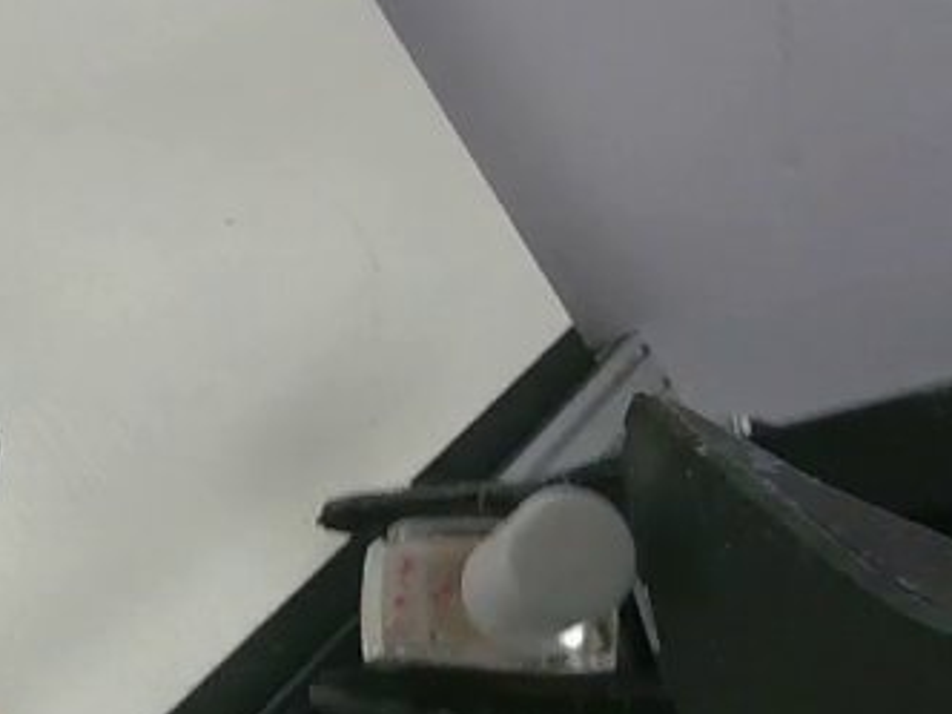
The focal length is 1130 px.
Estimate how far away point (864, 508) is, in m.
0.10
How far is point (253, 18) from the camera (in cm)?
70.2
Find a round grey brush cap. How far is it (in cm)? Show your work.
Position in the image: (557, 566)
Endpoints: (502, 524), (597, 619)
Apparent span = √((597 - 502)² + (619 - 524)²) = 134 px
Real span ≈ 1.8 cm
Distance = focal length · real span / apparent span = 1130 · 1.8 / 134 = 15.2 cm
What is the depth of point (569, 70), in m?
0.76
